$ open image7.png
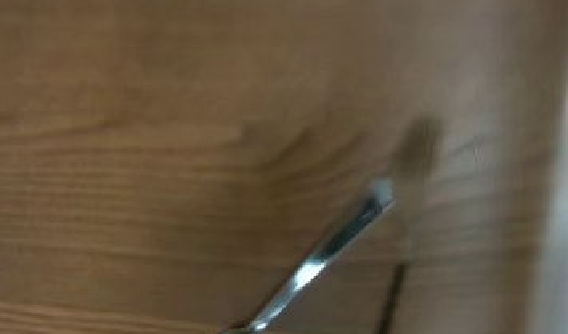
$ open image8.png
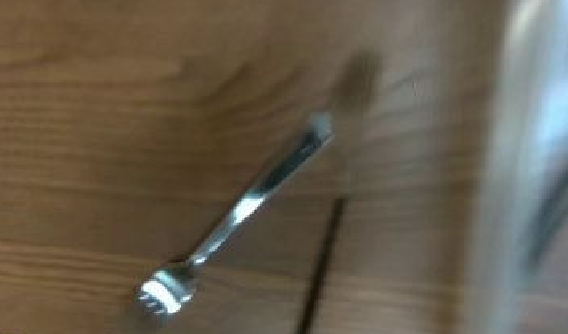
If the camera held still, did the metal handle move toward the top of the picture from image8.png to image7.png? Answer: no
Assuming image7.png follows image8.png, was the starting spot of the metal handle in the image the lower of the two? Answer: no
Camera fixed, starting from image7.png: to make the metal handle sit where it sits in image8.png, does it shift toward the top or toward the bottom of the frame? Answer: toward the top
